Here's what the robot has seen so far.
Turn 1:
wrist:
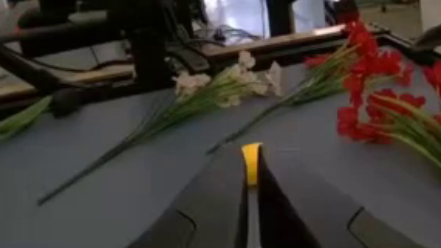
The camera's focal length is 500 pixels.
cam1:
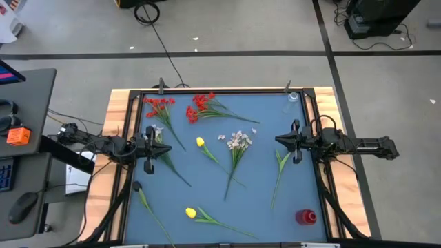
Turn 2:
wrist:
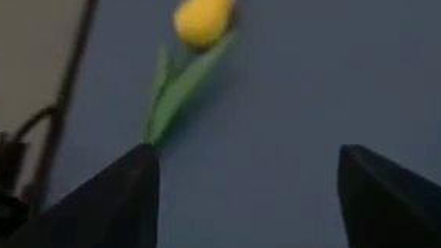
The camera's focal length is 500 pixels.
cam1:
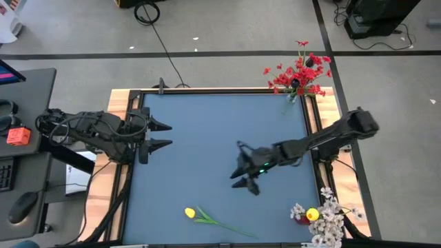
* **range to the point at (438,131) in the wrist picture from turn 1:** 44.5 centimetres
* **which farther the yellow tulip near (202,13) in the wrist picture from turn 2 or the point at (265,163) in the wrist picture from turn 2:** the yellow tulip near (202,13) in the wrist picture from turn 2
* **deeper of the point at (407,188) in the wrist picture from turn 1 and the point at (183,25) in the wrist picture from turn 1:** the point at (183,25) in the wrist picture from turn 1
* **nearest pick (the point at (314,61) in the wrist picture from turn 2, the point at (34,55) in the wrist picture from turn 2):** the point at (314,61) in the wrist picture from turn 2
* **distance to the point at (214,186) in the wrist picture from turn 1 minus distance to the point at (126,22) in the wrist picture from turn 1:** -62.4 centimetres
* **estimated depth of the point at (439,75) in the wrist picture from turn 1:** 53.5 centimetres
